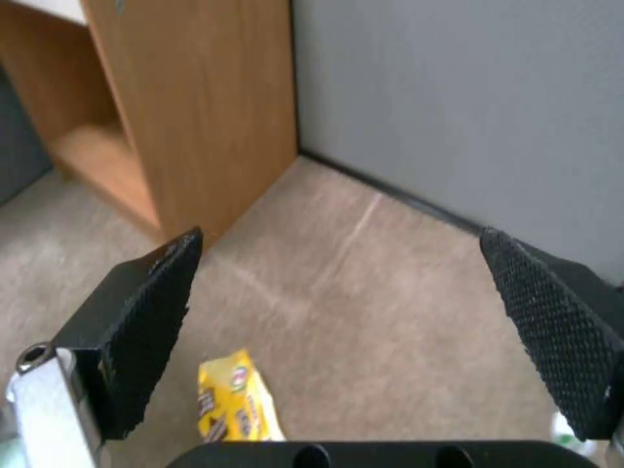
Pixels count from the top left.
Q: How much distance separates the camera from the spot at pixel 433,428, in millimeters?
A: 346
Q: Is the spot at pixel 169,169 more distant from the camera than 200 mm?
A: yes
Q: So how far away from us is the spot at pixel 26,190 in this picture, in millimeters?
A: 631
Q: the depth at the spot at pixel 449,38, in millimeters?
A: 413
